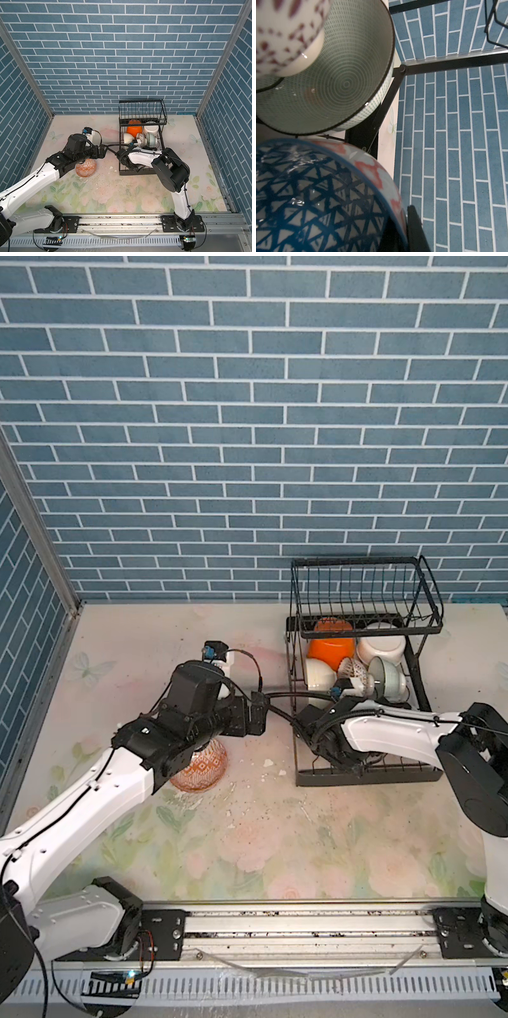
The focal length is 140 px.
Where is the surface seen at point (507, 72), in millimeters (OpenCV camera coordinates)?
(445, -177, 455)

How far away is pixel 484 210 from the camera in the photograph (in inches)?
14.89

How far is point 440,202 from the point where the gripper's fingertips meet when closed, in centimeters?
42.2

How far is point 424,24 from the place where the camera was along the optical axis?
0.432 metres

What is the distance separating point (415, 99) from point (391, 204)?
1.763 ft

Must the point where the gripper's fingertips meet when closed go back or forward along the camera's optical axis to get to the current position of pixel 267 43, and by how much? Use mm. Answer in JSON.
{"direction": "back", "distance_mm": 42}

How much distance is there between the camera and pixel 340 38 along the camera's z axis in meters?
0.137

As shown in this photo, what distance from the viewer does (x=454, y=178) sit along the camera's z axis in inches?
17.02

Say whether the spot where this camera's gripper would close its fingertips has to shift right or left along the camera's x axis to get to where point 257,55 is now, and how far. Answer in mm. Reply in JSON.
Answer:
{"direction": "left", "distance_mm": 53}

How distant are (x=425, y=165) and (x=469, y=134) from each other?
0.180 meters

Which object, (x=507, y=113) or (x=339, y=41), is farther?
(x=507, y=113)

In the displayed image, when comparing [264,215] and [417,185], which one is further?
[417,185]

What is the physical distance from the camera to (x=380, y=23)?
11.0 centimetres

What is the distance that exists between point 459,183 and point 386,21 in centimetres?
47.0

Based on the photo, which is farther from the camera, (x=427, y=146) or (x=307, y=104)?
(x=427, y=146)

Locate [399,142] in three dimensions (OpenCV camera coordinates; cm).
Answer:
(7.1, 6.2, 54.4)

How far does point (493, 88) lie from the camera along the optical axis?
459 mm

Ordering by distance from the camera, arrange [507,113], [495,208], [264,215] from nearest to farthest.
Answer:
[264,215] < [495,208] < [507,113]

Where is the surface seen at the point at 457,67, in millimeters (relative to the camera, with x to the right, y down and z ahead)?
(89, -63, 158)

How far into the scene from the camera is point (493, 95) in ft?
1.486

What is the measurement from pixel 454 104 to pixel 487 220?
361 mm

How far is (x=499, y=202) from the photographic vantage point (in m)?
0.368

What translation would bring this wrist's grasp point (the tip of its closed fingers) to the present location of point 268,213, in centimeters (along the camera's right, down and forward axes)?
(-10.0, 1.0, 2.8)

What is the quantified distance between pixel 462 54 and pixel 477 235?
565 millimetres

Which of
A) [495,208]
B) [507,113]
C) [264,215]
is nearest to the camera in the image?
[264,215]

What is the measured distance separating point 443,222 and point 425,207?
0.066 metres

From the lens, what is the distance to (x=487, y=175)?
0.398m
